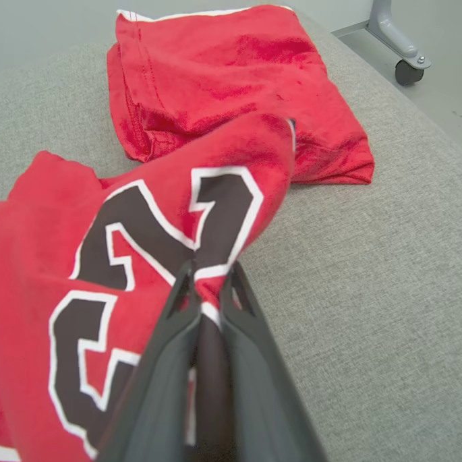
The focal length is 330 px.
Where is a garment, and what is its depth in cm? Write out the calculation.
Position in the image: (208, 66)
Edge pixels: (110, 94), (340, 94)
Size in pixels = 340 - 110 = 230 px
Physical size ≈ 16.2 cm
Depth = focal length * physical size / size in pixels = 330 * 16.2 / 230 = 23.2 cm
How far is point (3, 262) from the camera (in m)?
0.154
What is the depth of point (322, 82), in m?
0.241
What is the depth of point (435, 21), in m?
0.903
